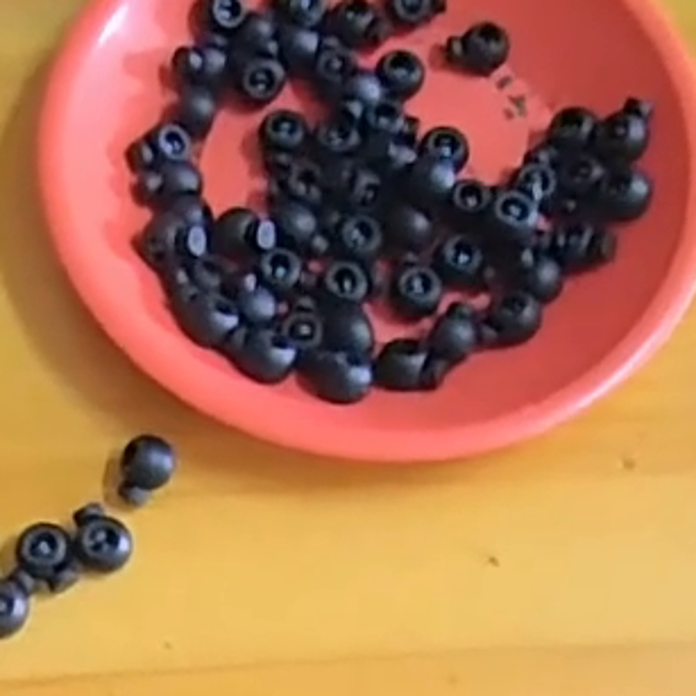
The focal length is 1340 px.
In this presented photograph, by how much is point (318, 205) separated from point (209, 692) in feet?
0.493

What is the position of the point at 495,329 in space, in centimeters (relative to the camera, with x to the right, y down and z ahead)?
(4.3, -0.5, 40.0)

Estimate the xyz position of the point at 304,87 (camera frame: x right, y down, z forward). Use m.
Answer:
(-0.014, -0.083, 0.436)

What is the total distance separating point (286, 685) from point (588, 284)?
5.83 inches

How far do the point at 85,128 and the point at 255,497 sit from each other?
0.124 m

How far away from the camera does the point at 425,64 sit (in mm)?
443

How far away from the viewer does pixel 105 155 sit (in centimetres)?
40.6

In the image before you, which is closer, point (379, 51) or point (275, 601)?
point (275, 601)

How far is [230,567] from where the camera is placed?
14.71 inches

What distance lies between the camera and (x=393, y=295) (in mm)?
405

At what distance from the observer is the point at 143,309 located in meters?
0.381

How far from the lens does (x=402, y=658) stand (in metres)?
0.368

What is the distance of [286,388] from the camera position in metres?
0.384

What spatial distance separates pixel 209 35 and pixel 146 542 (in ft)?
0.544

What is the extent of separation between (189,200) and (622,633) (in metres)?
0.180

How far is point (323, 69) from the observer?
1.424 ft

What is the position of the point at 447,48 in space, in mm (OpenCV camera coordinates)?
(32, -96, 444)

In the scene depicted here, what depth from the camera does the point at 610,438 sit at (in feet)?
1.304

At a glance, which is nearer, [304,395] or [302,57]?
[304,395]

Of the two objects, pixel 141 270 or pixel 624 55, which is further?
pixel 624 55

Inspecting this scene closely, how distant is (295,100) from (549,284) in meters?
0.102
